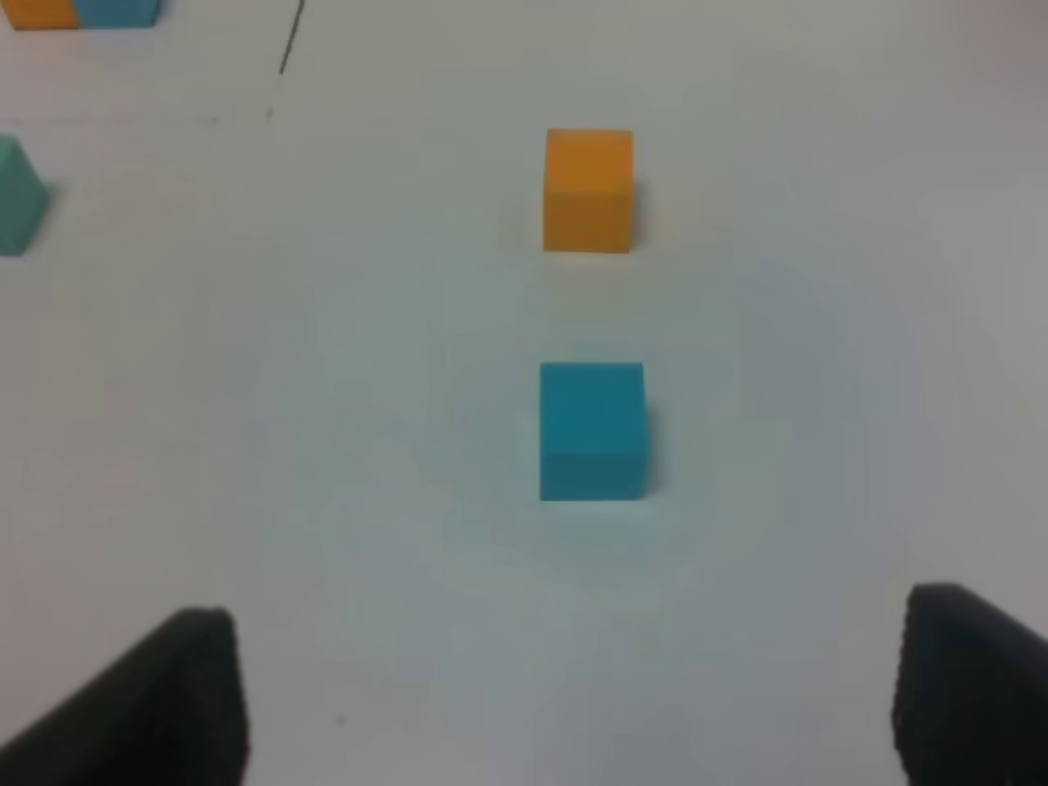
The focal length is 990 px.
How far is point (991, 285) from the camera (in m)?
0.460
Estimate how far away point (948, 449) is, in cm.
40.8
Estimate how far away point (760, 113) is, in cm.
52.9
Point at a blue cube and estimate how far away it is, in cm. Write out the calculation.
Pixel: (591, 429)
Endpoints: (594, 364), (594, 500)
Size in pixels = 500 - 364 = 136 px
Actual size ≈ 5.3 cm
Distance = focal length · actual size / size in pixels = 990 · 5.3 / 136 = 38.6 cm
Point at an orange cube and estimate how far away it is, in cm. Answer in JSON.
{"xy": [588, 190], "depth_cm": 44.1}
